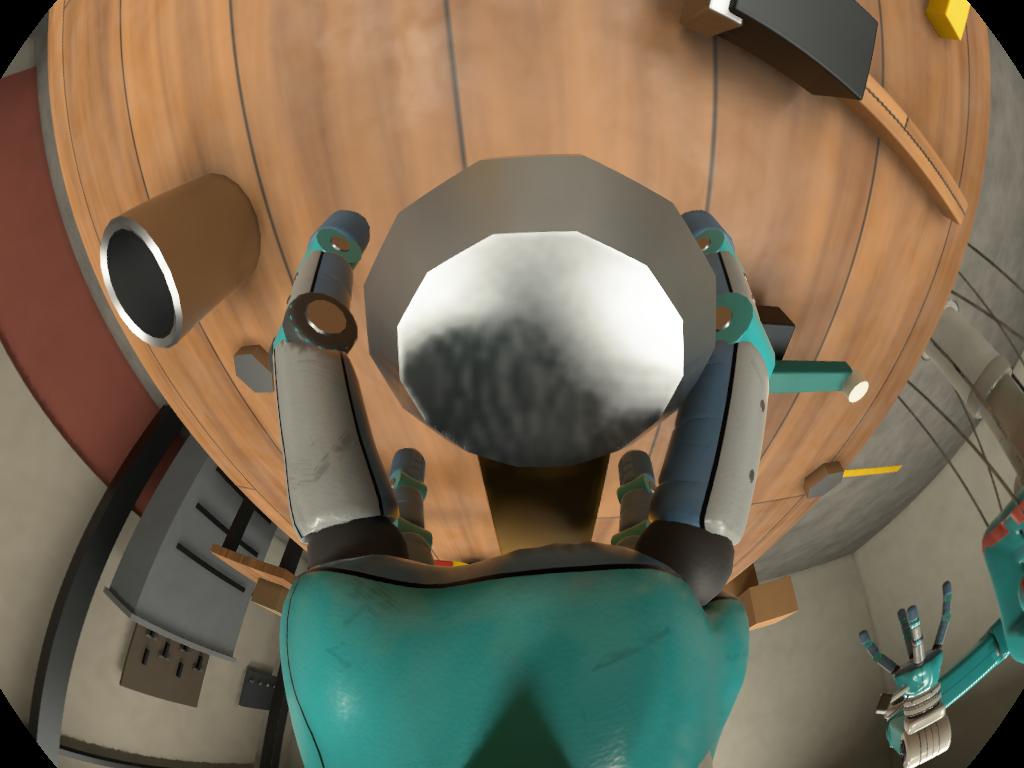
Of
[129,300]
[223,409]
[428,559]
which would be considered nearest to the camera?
[428,559]

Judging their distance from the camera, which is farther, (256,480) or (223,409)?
(256,480)

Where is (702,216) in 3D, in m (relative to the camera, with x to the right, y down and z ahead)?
(0.052, -0.046, 0.082)

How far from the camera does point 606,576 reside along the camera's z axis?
0.03 m

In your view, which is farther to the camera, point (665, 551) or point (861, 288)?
point (861, 288)

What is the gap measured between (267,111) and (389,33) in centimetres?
9.0

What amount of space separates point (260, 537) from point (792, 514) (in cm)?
299.4

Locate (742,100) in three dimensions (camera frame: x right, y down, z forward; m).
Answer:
(0.127, -0.157, 0.125)

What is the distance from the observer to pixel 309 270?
0.07m

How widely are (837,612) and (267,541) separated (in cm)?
680.1

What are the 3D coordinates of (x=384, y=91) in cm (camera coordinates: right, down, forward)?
(-6.9, -15.8, 14.0)

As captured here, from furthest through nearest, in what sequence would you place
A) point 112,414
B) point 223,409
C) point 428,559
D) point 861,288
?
point 112,414 → point 223,409 → point 861,288 → point 428,559

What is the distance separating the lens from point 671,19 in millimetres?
102

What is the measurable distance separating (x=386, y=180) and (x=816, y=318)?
0.32 metres

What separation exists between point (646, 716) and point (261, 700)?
4.68m

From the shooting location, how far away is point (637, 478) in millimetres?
138

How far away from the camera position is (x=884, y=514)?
2482 mm

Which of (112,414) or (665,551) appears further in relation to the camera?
(112,414)

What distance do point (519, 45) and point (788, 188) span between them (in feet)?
0.58

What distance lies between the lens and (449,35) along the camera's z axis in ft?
0.39

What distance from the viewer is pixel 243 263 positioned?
0.19 m

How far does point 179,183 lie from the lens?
0.16 metres

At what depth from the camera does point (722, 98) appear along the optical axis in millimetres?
127
